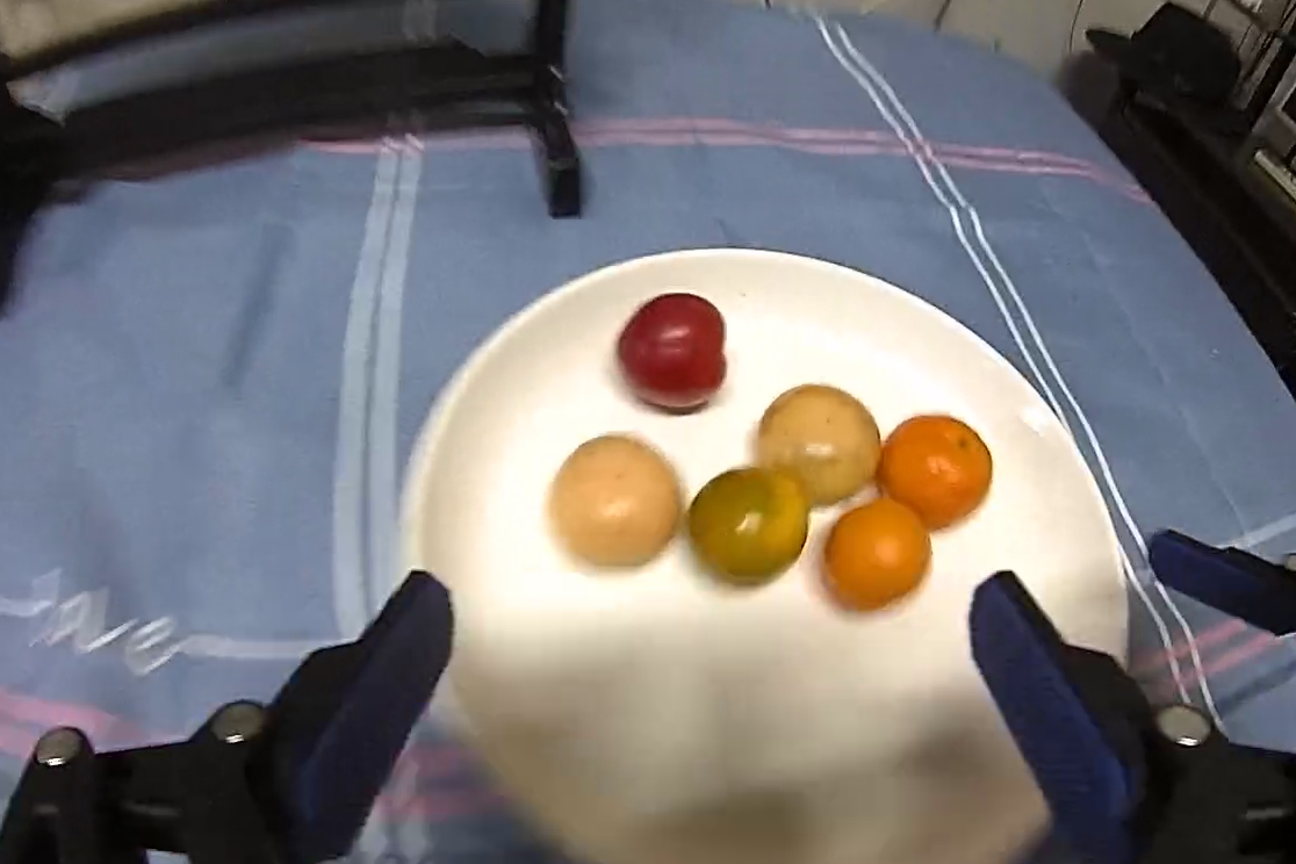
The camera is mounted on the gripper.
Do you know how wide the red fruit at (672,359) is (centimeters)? 3.8
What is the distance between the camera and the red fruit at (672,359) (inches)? 9.8
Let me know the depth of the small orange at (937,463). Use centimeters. 24.3
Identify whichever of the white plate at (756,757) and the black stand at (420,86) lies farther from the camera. black stand
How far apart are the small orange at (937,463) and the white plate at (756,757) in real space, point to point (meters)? 0.118
